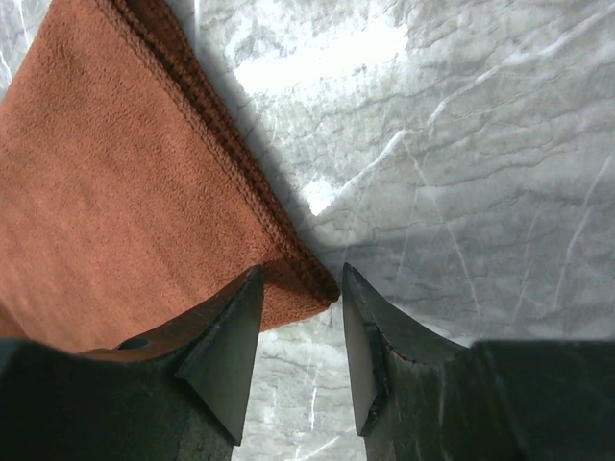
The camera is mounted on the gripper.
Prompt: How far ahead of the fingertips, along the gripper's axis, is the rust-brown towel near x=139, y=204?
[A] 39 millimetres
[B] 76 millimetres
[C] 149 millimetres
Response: [A] 39 millimetres

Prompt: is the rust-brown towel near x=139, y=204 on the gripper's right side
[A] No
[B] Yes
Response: [A] No

